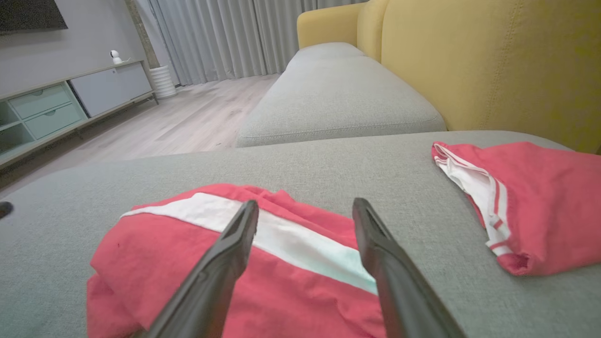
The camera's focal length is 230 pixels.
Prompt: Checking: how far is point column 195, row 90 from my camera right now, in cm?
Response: About 326.6 cm.

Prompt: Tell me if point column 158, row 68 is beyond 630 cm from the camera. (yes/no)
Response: No.

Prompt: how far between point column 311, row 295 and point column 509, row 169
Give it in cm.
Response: About 24.5 cm.

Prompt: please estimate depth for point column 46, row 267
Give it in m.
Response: About 0.235 m.

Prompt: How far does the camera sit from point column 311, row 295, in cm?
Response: About 15.0 cm.

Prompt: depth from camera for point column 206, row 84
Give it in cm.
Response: About 356.3 cm.

